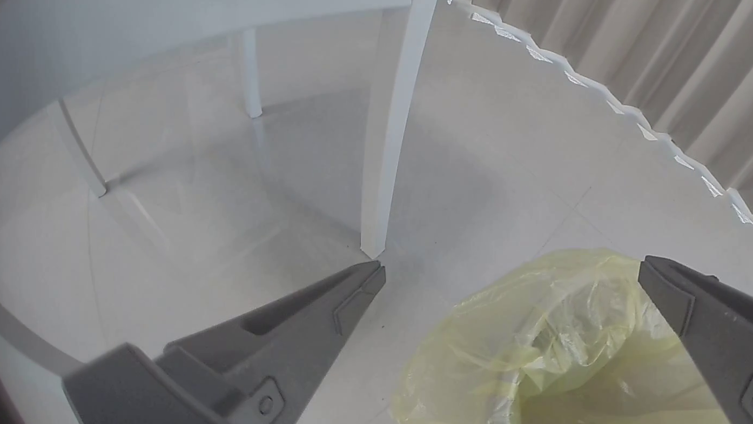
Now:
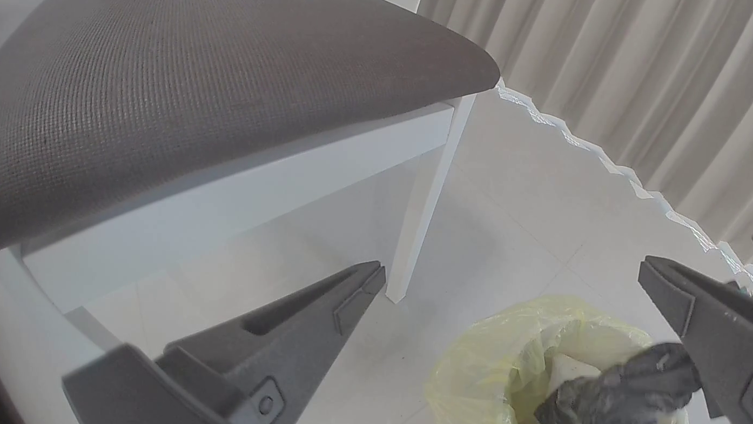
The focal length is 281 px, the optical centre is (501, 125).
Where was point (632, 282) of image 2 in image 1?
[643, 229]
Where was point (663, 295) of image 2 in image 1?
on the gripper
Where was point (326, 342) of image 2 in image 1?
on the gripper
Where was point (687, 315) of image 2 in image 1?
on the gripper
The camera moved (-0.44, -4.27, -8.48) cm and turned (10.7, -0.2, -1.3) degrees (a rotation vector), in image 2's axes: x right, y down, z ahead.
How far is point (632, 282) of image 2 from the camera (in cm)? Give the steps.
In image 1: (643, 229)
Lens distortion: too large to triangulate
Estimated depth ≈ 66.9 cm
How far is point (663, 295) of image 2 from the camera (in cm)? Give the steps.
In image 1: it moves with the camera, so can't triangulate
Estimated depth ≈ 7.3 cm
